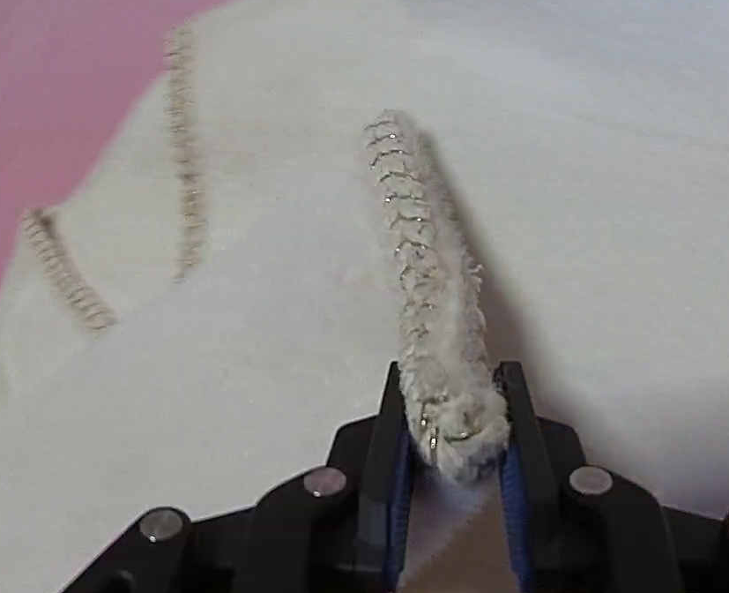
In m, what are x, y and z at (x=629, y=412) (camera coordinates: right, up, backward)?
(0.070, -0.033, -0.131)

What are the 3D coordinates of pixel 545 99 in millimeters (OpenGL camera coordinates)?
(57, 63, -158)

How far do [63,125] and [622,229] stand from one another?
0.44 meters

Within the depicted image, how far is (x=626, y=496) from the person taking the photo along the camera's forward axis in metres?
0.07

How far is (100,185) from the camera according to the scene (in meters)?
0.29

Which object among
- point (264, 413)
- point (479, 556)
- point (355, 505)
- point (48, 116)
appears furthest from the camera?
point (48, 116)

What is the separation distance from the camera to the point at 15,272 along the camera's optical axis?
12.88 inches

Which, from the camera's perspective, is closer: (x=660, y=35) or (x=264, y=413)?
(x=660, y=35)

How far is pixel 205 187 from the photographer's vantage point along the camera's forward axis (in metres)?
0.23

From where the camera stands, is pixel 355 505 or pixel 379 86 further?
pixel 379 86

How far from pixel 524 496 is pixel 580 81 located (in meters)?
0.13

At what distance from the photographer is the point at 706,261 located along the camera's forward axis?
12.5 centimetres

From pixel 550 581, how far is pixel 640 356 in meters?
0.08

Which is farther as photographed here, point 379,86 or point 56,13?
point 56,13

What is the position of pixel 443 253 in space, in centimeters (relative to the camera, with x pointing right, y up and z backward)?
(2.0, 1.1, -13.3)

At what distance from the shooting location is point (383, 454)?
0.09 metres

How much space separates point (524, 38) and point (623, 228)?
0.08 m

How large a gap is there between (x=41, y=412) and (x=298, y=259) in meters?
0.20

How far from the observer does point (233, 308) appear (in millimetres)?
203

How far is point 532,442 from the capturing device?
9.0cm

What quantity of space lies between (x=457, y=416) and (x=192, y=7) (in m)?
0.35

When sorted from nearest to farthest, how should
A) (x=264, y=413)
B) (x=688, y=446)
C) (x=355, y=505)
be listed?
(x=355, y=505)
(x=688, y=446)
(x=264, y=413)

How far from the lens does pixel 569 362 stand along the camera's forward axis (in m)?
0.14
